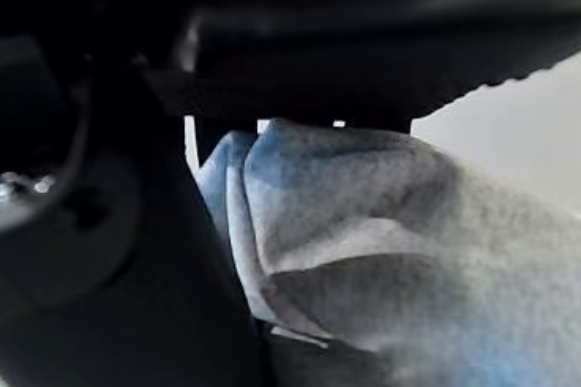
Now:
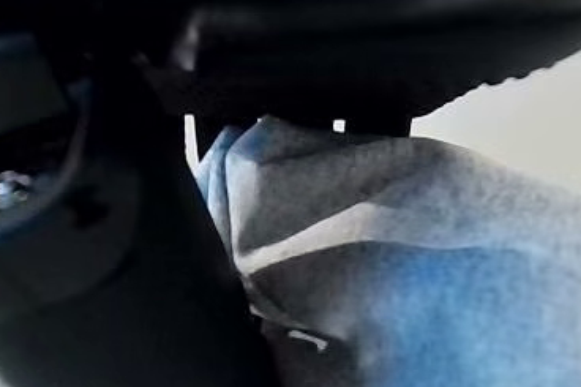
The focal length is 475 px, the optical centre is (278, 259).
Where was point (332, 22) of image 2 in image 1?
on the gripper
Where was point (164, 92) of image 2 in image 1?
on the gripper
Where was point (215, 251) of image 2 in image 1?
on the gripper
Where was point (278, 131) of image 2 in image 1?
moved
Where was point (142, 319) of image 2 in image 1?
on the gripper
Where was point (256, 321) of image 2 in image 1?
on the gripper
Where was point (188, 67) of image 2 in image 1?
on the gripper
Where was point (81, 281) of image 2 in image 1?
on the gripper
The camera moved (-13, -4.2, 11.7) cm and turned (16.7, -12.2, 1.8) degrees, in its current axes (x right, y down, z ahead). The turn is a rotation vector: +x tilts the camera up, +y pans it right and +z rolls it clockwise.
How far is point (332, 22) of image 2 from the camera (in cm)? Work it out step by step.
Match in image 1: it moves with the camera, so can't triangulate
Estimated depth ≈ 6.0 cm
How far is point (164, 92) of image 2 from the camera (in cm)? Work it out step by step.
Match in image 1: it moves with the camera, so can't triangulate
Estimated depth ≈ 7.3 cm
